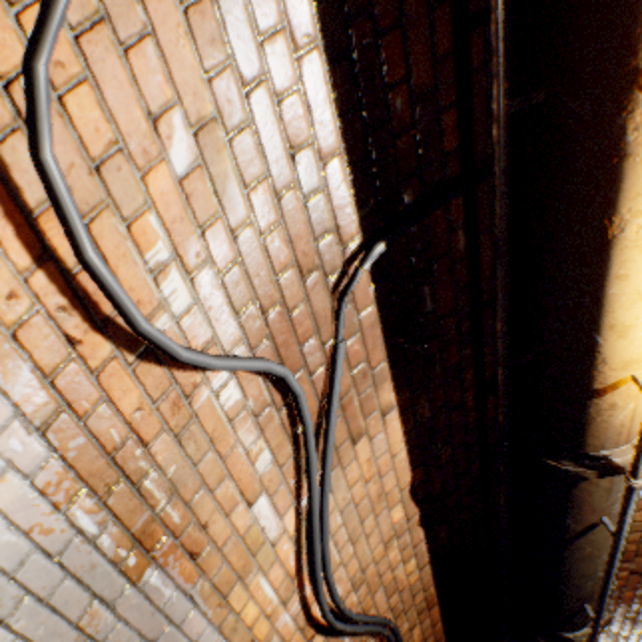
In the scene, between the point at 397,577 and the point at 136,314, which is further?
the point at 397,577

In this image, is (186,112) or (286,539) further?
(286,539)

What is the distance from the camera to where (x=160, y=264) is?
1.61 metres

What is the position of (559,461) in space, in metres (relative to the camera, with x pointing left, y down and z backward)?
(-0.95, 0.58, -2.62)

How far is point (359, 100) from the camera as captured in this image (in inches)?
77.0

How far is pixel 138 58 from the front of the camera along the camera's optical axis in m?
1.42

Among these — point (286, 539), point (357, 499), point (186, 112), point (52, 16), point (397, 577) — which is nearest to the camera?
point (52, 16)

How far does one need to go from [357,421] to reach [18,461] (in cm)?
154

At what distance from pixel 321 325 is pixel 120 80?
3.60 feet

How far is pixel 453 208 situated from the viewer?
2.41m

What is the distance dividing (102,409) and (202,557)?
77 centimetres

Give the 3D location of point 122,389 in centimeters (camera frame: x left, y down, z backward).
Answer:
(51, 18, -159)

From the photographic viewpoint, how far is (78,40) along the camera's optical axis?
130 cm

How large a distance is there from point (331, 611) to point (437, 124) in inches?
89.9

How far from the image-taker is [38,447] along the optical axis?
1.41 meters

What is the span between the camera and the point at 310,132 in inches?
74.1

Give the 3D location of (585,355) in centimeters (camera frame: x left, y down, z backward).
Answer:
(-88, 13, -224)

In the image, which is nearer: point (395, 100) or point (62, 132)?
point (62, 132)

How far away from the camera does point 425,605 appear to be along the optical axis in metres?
4.15

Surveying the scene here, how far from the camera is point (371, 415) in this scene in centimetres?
272

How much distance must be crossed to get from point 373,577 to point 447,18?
8.70 ft

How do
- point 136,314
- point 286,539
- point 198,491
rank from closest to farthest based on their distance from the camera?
point 136,314 → point 198,491 → point 286,539

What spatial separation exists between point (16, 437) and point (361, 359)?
4.68ft
